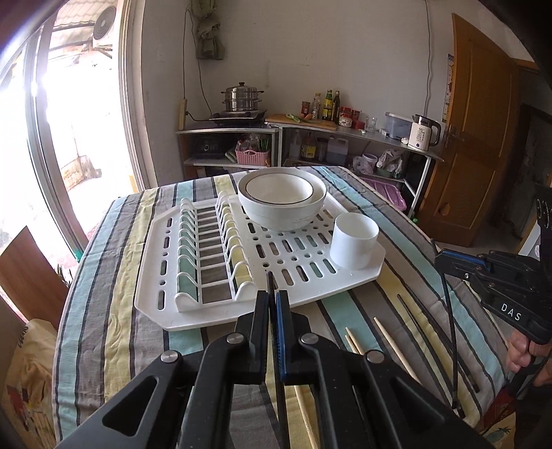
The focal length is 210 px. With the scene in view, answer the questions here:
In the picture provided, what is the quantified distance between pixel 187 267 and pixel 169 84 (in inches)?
54.83

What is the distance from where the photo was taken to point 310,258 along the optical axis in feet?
1.087

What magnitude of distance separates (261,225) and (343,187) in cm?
31.0

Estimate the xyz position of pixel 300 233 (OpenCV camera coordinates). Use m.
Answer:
(0.049, -0.015, 0.380)

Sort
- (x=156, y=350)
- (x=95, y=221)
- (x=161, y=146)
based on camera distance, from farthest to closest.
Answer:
1. (x=95, y=221)
2. (x=161, y=146)
3. (x=156, y=350)

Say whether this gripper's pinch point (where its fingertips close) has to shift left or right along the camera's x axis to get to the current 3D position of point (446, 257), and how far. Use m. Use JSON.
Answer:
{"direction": "right", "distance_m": 0.162}

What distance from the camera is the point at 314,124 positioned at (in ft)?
3.820

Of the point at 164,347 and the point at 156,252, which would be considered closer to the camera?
the point at 164,347

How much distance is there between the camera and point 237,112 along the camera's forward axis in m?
1.211

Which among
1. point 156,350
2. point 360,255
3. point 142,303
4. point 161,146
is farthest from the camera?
point 161,146

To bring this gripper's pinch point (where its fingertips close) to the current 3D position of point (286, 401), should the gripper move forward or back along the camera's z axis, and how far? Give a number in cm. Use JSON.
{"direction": "forward", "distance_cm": 4.6}

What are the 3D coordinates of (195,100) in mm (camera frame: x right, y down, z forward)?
(-606, -1101, 1307)

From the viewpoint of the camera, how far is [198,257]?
323mm

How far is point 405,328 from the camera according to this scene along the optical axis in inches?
9.38

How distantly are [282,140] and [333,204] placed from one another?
97.0cm

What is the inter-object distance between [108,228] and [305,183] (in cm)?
45.3

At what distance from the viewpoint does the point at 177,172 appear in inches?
55.91

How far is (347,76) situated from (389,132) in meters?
0.540

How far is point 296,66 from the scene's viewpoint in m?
1.210

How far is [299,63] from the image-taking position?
1.191m

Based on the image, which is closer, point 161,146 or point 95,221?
point 161,146

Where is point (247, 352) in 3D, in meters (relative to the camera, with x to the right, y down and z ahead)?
(-0.010, 0.043, 0.075)

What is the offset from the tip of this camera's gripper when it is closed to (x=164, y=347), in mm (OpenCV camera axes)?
(-134, 95, 83)

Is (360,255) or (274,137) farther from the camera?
(274,137)

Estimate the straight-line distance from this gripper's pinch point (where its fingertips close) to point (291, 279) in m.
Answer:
0.172

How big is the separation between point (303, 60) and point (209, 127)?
899 millimetres

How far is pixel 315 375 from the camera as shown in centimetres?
6.6
